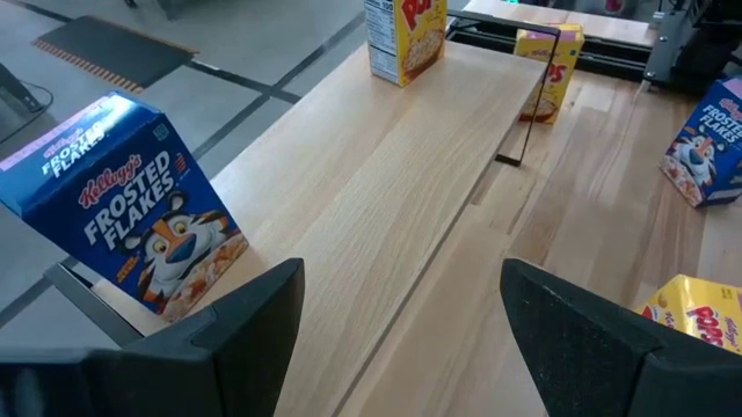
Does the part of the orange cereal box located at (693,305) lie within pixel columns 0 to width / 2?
No.
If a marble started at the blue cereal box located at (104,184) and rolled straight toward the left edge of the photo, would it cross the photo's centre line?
No.
